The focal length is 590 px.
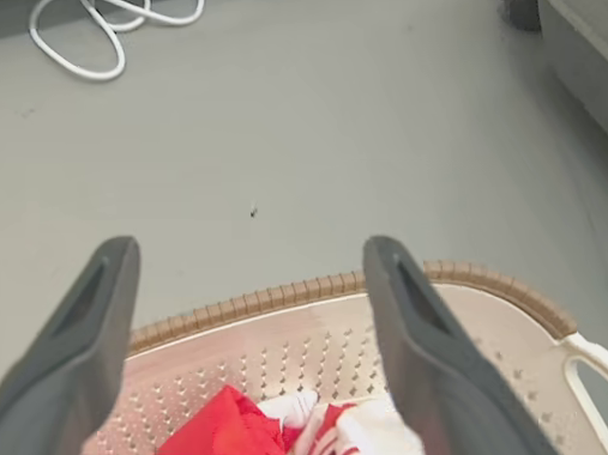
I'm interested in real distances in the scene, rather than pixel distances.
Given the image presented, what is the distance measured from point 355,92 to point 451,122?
98 millimetres

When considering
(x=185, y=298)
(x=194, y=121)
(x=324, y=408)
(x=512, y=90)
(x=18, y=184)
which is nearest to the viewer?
(x=324, y=408)

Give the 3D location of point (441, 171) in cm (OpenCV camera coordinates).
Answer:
(12.6, -5.1, 54.1)

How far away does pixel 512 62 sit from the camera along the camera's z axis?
2.066ft

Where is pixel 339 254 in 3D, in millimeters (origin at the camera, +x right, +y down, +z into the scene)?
(30, 22, 483)

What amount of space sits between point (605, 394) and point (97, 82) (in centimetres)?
52.2

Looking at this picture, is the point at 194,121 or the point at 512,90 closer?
the point at 194,121

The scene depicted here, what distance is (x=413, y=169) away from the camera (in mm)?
540

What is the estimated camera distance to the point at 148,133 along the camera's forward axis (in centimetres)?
54.1

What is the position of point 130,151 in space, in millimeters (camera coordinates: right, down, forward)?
(-160, -70, 529)

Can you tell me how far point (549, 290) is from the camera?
48.0 centimetres

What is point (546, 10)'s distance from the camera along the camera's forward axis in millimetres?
518

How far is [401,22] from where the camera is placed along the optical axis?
0.656 metres

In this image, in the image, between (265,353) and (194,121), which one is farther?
(194,121)

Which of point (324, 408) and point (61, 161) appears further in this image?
point (61, 161)

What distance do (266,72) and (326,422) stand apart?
0.376 meters

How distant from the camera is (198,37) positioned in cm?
62.1

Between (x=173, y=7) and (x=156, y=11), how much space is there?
0.063 ft

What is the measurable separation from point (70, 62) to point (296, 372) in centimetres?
42.3

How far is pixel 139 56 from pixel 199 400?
15.86 inches

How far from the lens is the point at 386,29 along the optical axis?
647 millimetres

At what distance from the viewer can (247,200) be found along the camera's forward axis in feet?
1.664

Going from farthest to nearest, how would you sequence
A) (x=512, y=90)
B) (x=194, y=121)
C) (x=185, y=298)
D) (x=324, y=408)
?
(x=512, y=90) > (x=194, y=121) > (x=185, y=298) > (x=324, y=408)
